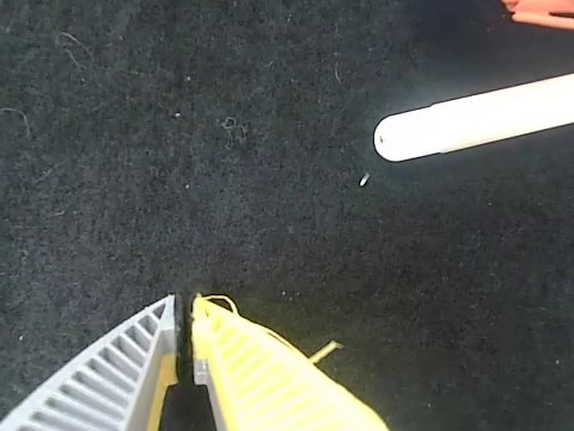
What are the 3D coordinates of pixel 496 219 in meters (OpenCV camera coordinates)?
(0.060, 0.001, 0.161)

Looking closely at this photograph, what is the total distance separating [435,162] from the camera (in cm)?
16.0

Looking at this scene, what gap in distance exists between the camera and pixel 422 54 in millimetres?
163

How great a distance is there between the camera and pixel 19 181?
5.94 inches

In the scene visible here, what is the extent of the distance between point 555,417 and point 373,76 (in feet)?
0.360

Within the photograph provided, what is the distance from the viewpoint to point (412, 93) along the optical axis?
16.2cm

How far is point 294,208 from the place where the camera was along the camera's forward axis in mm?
157

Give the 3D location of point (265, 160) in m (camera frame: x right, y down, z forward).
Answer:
(-0.006, -0.016, 0.157)

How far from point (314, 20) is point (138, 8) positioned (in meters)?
0.052

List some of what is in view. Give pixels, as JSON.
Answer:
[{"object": "smooth plastic pen", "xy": [499, 116]}]

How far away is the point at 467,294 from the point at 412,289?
16 millimetres

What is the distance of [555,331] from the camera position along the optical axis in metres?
0.159

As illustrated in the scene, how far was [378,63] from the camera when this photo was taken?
162 millimetres

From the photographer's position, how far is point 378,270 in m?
0.157
